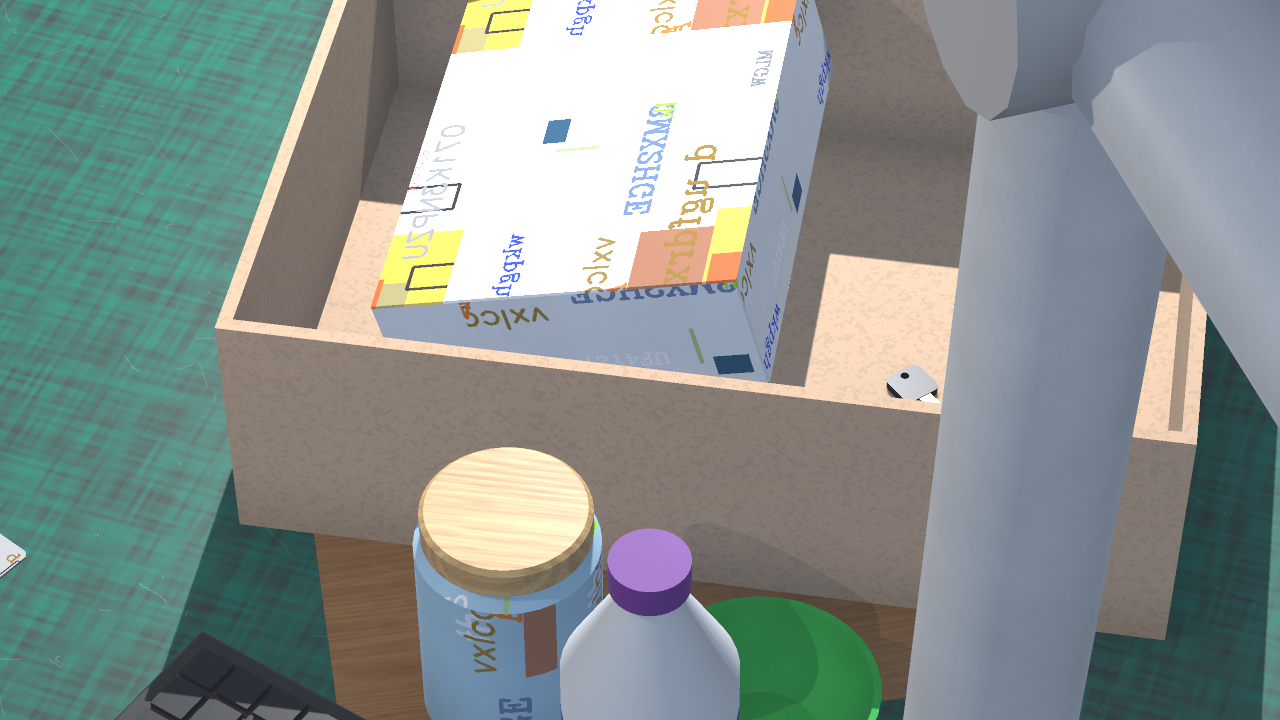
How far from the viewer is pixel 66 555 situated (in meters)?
1.482

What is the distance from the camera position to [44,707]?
142.4cm

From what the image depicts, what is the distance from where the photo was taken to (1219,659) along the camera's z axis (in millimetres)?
1440

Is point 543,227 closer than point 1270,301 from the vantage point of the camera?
No

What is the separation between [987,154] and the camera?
31.59 inches

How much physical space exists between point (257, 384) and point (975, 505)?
598 mm

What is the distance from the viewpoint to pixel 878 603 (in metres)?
1.461

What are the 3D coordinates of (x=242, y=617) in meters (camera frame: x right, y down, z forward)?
(-0.168, 0.109, 1.458)

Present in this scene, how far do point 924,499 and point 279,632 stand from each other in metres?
0.278

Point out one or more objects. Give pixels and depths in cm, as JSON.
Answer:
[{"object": "box", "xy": [613, 183], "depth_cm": 149.0}]

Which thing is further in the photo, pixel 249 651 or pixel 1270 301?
pixel 249 651

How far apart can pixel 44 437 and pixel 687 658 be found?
41.6 centimetres

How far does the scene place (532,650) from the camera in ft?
4.426

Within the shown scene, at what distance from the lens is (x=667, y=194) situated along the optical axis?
1475 mm

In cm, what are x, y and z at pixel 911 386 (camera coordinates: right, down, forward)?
(12.2, 1.2, 154.3)

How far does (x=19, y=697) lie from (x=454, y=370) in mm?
228

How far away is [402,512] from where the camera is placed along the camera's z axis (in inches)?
57.93

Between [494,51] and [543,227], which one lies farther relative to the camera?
[494,51]
